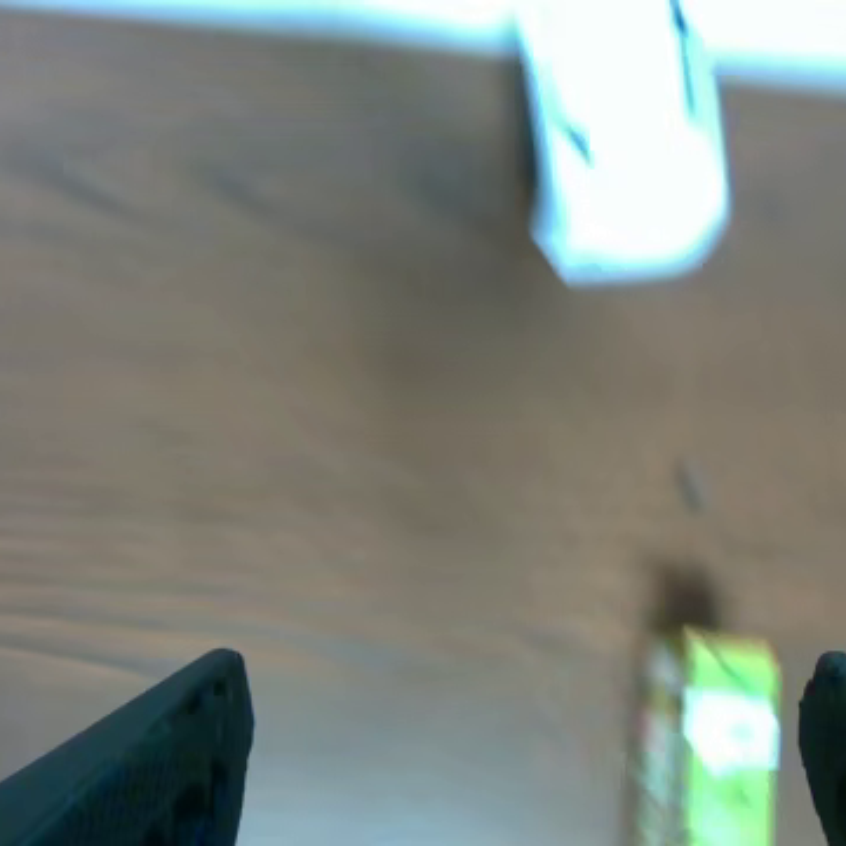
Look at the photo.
Along the gripper's axis, how far is the green box @ (710, 708) ahead of the jaws?
A: 16cm
B: 8cm
Answer: A
side-to-side offset of the green box @ (710, 708) from fingertips
A: 8cm to the right
B: 8cm to the left
Answer: A
Tell me whether the hand should shift up or down, as the wrist camera sees it, to point at the green box @ (710, 708).
A: down
B: up
Answer: A
